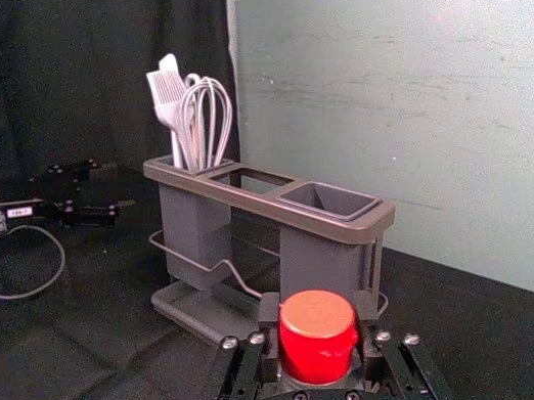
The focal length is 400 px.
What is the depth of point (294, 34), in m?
0.90
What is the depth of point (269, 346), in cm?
13.6
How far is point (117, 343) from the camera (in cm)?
37.9
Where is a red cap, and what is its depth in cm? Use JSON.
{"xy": [317, 318], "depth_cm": 13.7}
